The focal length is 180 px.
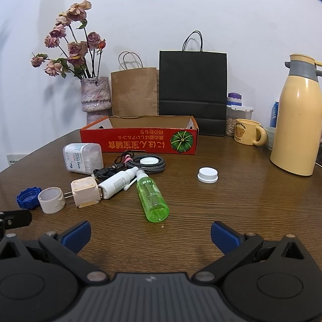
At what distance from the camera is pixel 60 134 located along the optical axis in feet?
3.06

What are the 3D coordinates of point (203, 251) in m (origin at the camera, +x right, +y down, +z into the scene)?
(0.052, 0.107, 0.196)

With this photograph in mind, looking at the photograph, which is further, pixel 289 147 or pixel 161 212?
pixel 289 147

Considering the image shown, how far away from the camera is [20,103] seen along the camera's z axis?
2.903 ft

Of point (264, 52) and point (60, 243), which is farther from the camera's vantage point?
point (264, 52)

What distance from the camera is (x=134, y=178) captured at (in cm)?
35.5

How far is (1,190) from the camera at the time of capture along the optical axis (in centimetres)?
31.3

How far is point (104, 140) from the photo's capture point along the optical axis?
496mm

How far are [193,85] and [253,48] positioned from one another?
0.37 meters

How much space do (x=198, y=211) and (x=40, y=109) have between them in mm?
1051

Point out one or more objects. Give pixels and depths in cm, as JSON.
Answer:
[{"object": "green bottle", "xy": [152, 199], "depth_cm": 24.6}]

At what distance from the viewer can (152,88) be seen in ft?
2.34

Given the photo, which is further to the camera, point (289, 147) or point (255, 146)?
point (255, 146)

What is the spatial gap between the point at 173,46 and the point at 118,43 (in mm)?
250

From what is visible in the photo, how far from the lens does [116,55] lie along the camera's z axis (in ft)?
2.39

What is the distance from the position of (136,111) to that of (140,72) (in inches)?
6.72

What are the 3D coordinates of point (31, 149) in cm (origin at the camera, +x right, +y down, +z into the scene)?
(-85.5, -9.6, 100.3)

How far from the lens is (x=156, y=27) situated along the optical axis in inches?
25.87
